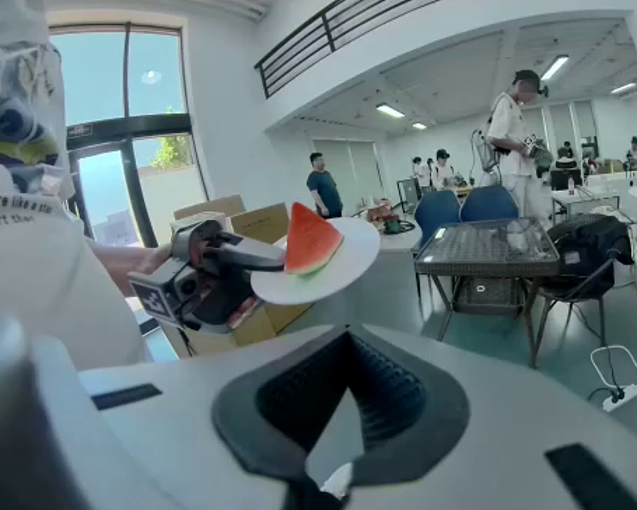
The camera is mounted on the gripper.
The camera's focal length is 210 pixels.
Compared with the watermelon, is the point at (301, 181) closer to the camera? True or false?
false
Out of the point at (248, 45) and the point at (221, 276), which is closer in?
the point at (221, 276)
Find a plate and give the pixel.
(340, 259)
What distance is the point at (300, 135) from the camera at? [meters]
3.84 metres
